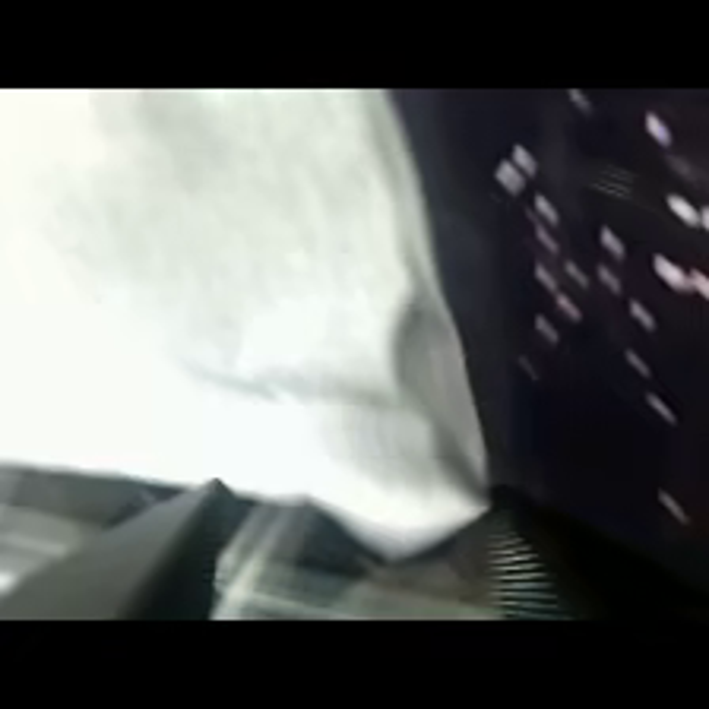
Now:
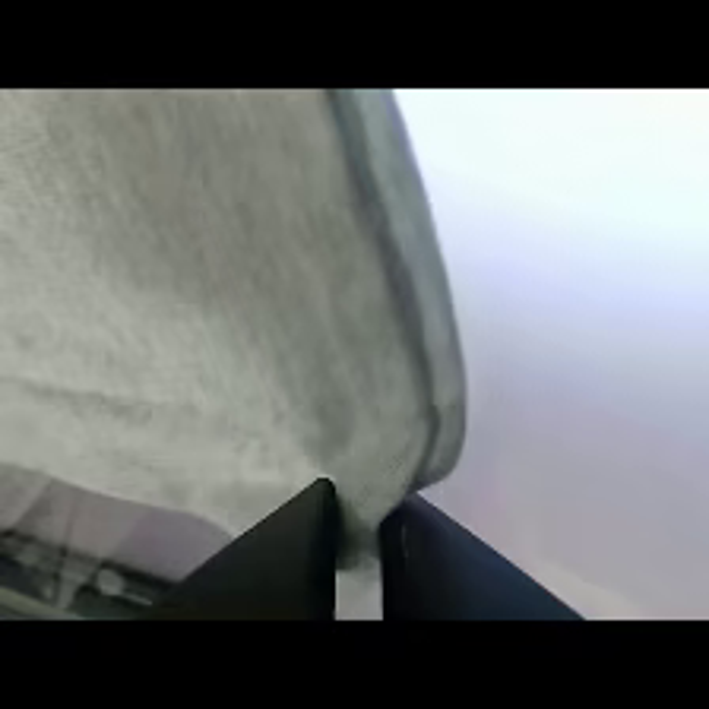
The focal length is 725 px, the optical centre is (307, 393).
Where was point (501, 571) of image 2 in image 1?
on the gripper
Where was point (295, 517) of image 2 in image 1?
on the gripper
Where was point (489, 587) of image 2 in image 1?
on the gripper
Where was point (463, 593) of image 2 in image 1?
on the gripper
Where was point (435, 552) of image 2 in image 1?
on the gripper
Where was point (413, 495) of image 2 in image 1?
on the gripper
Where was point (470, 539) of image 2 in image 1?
on the gripper
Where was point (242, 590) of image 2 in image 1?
on the gripper
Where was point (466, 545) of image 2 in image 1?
on the gripper
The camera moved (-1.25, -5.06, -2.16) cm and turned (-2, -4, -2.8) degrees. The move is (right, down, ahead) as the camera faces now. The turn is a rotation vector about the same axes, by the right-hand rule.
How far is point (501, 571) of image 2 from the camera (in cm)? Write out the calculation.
In image 1: it moves with the camera, so can't triangulate
Depth by eye ≈ 11.7 cm
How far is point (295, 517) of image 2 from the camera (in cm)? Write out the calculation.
In image 1: it moves with the camera, so can't triangulate
Depth by eye ≈ 14.0 cm
